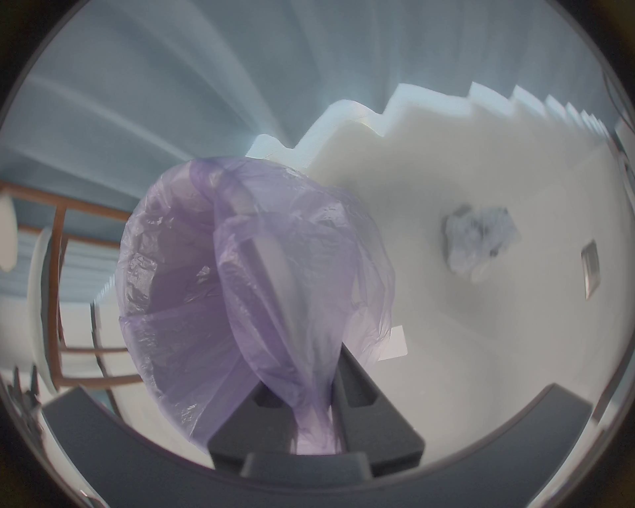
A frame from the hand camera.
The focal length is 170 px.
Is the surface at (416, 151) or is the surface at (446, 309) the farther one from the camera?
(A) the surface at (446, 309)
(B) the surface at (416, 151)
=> B
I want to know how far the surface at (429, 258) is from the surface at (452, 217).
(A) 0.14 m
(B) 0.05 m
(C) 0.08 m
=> C
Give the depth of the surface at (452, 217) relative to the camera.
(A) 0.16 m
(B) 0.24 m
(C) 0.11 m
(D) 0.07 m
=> B
